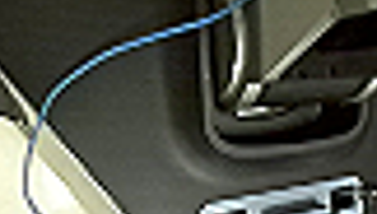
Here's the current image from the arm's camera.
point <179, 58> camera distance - 16.6 in
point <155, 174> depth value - 16.4 in
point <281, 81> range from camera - 15.1 in
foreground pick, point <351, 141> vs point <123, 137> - point <123, 137>
